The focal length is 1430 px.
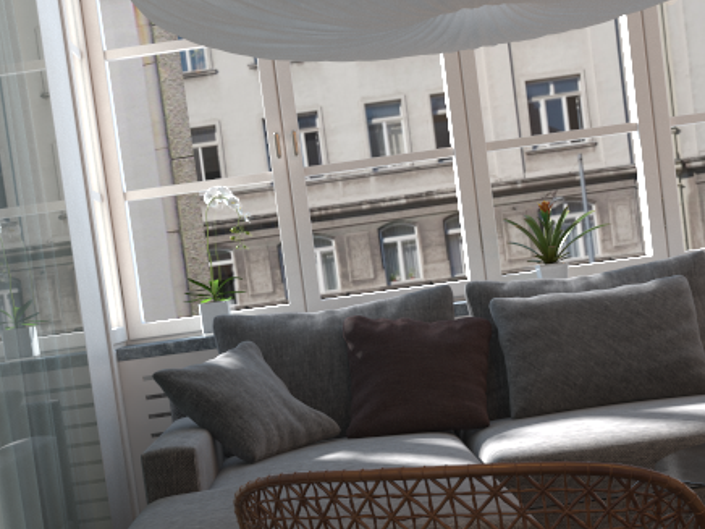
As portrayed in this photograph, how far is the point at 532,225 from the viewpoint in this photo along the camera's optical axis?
519 centimetres

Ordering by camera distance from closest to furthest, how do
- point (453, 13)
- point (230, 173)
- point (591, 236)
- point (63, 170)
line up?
point (453, 13), point (63, 170), point (591, 236), point (230, 173)

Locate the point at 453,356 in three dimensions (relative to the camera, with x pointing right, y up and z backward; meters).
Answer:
(0.32, -0.30, -4.63)

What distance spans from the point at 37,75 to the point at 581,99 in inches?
2176

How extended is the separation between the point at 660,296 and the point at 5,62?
86.7 inches

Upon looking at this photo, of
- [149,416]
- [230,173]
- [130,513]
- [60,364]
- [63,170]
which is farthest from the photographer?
[230,173]

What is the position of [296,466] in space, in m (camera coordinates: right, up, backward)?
(-0.16, -0.57, -4.02)

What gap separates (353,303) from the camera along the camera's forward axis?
5.44 metres

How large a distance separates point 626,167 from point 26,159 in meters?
55.1

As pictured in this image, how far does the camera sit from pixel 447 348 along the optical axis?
464 centimetres

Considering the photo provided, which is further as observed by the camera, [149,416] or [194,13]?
[149,416]

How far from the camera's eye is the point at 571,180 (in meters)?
58.5

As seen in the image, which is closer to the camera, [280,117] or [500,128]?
[280,117]

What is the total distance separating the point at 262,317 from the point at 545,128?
54849 millimetres

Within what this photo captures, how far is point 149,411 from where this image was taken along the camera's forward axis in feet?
16.7

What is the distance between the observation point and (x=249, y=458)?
4254 millimetres

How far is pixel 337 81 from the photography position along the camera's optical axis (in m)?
61.5

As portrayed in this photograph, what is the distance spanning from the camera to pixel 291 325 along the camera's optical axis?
15.9ft

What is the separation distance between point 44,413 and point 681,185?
2080 inches

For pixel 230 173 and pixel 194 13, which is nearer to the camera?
pixel 194 13

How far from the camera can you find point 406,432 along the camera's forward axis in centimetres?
452

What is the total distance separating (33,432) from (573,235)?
55.8 meters

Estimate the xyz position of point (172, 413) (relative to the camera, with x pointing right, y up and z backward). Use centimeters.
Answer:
(-62, -51, -488)
